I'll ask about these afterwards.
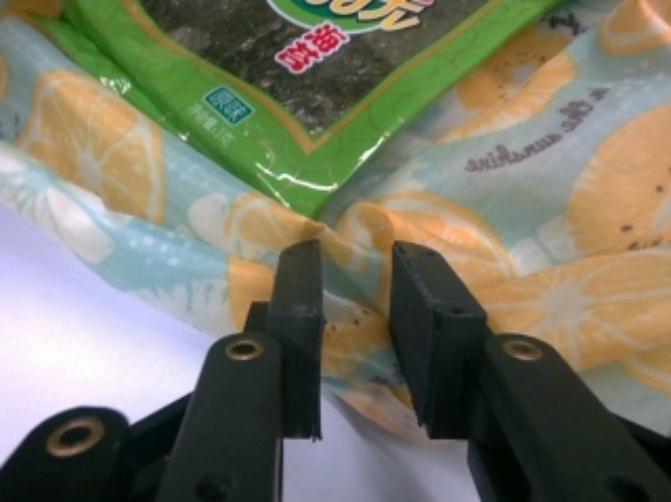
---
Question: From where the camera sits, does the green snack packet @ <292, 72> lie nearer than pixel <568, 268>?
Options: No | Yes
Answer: No

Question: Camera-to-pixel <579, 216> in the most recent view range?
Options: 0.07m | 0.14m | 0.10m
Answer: 0.10m

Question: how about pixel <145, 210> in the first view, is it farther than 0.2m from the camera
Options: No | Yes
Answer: No

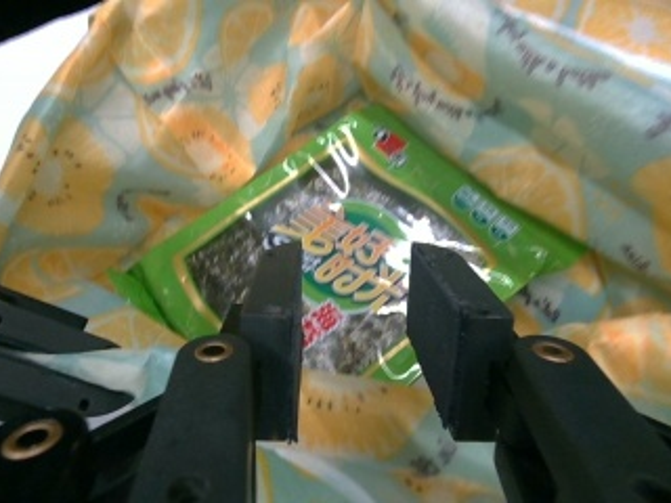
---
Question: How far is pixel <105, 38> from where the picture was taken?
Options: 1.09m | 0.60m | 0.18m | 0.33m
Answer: 0.18m

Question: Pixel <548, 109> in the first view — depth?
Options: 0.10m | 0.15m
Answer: 0.10m

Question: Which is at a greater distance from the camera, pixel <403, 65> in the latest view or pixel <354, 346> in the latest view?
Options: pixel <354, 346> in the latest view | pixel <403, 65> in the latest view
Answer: pixel <403, 65> in the latest view

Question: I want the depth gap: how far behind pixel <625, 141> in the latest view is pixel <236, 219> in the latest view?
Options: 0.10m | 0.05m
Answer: 0.05m

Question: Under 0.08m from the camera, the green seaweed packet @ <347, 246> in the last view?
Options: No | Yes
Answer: No

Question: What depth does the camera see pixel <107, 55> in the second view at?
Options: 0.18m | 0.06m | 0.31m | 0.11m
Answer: 0.18m

